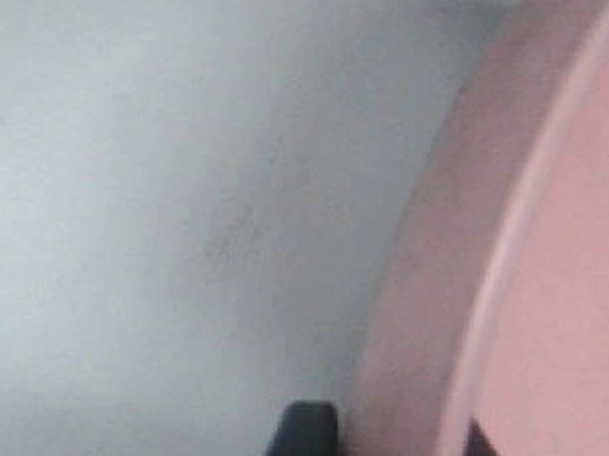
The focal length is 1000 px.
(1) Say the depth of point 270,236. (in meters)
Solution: 0.229 meters
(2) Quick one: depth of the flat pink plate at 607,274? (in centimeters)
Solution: 14.1 centimeters
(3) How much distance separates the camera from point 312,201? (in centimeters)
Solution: 23.4 centimeters
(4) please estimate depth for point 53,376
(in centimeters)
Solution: 20.7 centimeters
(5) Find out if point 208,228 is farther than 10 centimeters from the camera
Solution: yes
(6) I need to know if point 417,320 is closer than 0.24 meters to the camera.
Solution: yes
